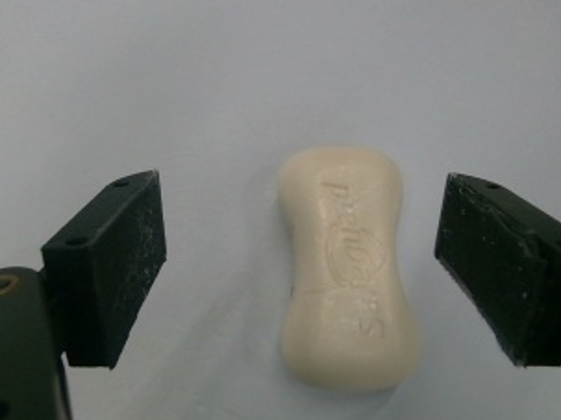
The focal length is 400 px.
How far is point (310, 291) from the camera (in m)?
0.145
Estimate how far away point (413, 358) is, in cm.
14.1
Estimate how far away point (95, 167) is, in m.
0.183
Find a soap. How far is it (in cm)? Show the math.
Pixel: (350, 339)
Opposite edges: (346, 147), (351, 389)
Apparent size = √((351 − 346)² + (389 − 147)²) = 242 px
Real size ≈ 8.9 cm
Depth = focal length × real size / apparent size = 400 × 8.9 / 242 = 14.7 cm
